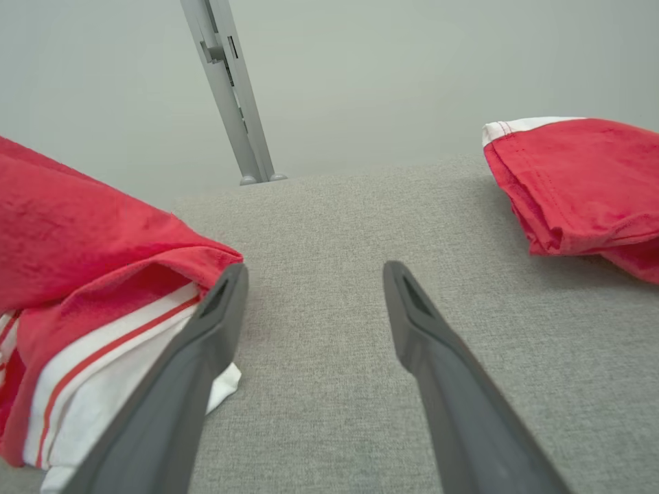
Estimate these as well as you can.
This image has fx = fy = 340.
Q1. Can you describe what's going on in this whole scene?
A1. A gripper with two dark grey fingers is held over a grey, fabric-like surface. Red cloth with white trim lies on the left and another piece lies folded on the right. A metal post stands at the back in front of a plain pale wall.

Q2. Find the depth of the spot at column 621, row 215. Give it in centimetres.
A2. 19.6 cm

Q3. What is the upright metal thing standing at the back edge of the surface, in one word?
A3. Post

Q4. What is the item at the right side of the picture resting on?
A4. A grey textured surface

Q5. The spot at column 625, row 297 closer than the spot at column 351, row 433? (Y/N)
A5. N

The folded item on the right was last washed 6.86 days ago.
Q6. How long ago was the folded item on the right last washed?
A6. 6.86 days ago

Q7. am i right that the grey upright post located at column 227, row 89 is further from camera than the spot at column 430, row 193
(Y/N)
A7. Y

